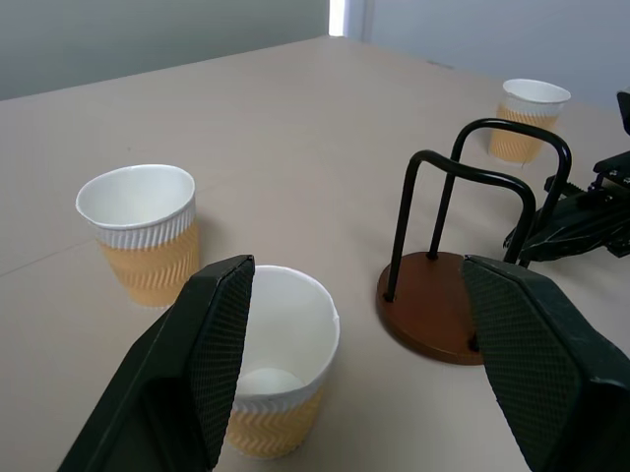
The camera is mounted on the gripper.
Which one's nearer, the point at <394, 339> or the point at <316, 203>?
The point at <394, 339> sits closer.

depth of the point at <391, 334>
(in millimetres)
I'd estimate 268mm.

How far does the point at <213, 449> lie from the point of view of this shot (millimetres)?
Somewhere near 71mm.

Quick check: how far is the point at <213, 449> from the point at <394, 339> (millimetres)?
Roughly 210mm.

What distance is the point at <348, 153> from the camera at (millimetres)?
About 466mm.

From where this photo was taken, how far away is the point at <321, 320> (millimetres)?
189mm.

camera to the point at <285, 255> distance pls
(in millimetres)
It's roughly 332mm from the lens.

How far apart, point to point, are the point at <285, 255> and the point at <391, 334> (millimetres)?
The distance is about 113mm.

